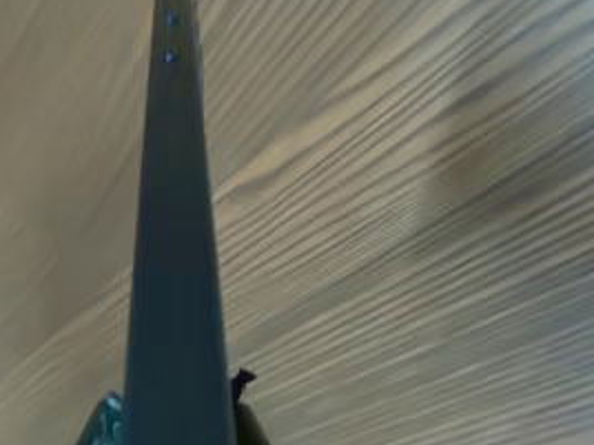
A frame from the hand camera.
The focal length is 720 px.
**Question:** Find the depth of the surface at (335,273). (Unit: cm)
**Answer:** 32.9 centimetres.

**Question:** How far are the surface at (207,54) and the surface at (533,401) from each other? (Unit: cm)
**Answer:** 22.5 centimetres.

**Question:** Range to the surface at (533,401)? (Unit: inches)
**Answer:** 10.8 inches.

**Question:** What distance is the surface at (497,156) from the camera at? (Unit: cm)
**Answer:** 27.6 centimetres.

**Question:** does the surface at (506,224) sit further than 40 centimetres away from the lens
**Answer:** Nope.

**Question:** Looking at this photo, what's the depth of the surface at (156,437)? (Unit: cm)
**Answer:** 6.9 centimetres.

